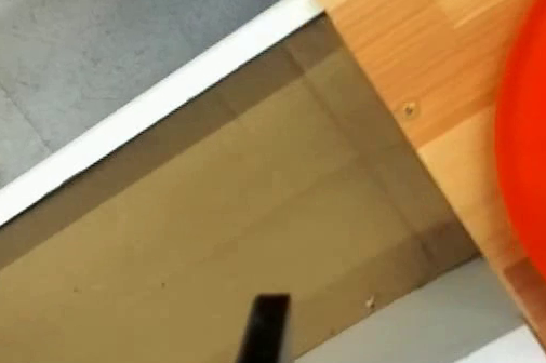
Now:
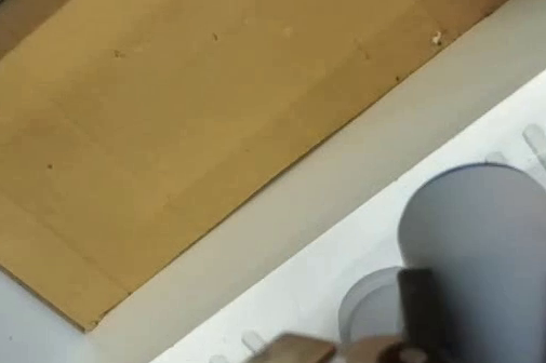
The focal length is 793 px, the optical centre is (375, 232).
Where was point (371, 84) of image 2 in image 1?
[305, 335]
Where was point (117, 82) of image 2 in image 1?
[76, 312]
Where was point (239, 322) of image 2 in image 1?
out of view
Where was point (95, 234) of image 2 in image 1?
out of view
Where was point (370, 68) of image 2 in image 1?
[305, 321]
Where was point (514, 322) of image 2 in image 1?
out of view
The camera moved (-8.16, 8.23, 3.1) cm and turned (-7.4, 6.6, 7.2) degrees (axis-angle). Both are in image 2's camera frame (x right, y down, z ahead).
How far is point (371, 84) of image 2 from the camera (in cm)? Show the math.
Same point in image 1: (305, 335)
Lens distortion: small
Without the rotation = (305, 335) rotated by (7.4, -6.6, -7.2) degrees = (220, 247)
Disparity in y = 247 − 84 = 163 px
Pixels from centre = 247 − 232 = 15 px
Depth = (focal length × move down − pixels from centre × move ahead) ÷ disparity = (793 × 8.23 − 15 × 3.1) ÷ 163 = (6526.39 − 46.5) ÷ 163 = 6479.89 ÷ 163 = 39.8 cm
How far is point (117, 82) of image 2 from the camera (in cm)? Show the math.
Same point in image 1: (76, 312)
Lens distortion: small
Without the rotation = (76, 312) rotated by (7.4, -6.6, -7.2) degrees = (-24, 255)
Disparity in y = 255 − 82 = 173 px
Pixels from centre = 255 − 232 = 23 px
Depth = (focal length × move down − pixels from centre × move ahead) ÷ disparity = (793 × 8.23 − 23 × 3.1) ÷ 173 = (6526.39 − 71.3) ÷ 173 = 6455.09 ÷ 173 = 37.3 cm
